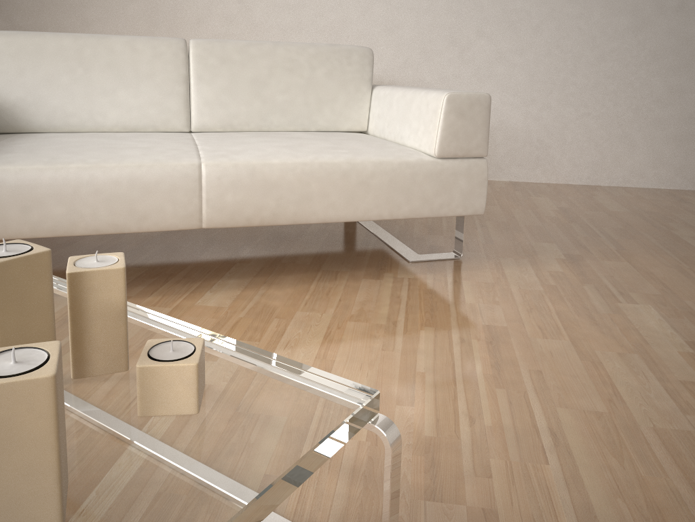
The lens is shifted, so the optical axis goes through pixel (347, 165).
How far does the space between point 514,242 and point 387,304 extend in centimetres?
83

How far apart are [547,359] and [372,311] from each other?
456mm

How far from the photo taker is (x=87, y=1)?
3808 millimetres

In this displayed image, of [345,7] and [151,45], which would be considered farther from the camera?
[345,7]

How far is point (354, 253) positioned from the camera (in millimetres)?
2086

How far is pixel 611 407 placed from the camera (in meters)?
1.15

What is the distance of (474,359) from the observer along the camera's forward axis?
134 cm

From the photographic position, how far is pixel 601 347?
1409 mm

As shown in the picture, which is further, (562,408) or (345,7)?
(345,7)

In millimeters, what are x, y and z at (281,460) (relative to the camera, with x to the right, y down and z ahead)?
(-65, 290, 585)

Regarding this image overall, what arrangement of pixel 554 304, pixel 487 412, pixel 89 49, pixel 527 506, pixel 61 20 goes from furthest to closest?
pixel 61 20
pixel 89 49
pixel 554 304
pixel 487 412
pixel 527 506

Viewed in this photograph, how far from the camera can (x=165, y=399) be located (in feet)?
2.13

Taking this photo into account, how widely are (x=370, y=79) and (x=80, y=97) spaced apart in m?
1.07

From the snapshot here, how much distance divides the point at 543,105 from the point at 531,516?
294 cm

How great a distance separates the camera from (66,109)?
6.71ft

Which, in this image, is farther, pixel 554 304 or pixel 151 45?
pixel 151 45

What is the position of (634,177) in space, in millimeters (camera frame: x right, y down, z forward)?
(1699, 67, 3512)

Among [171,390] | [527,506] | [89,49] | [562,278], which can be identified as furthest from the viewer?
[89,49]

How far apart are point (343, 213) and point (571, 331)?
0.69 m

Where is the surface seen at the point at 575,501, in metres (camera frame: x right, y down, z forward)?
(0.34, 0.50, 0.89)

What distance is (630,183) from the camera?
352cm

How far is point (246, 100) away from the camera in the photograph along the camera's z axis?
2226 millimetres

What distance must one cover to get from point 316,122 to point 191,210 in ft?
2.65
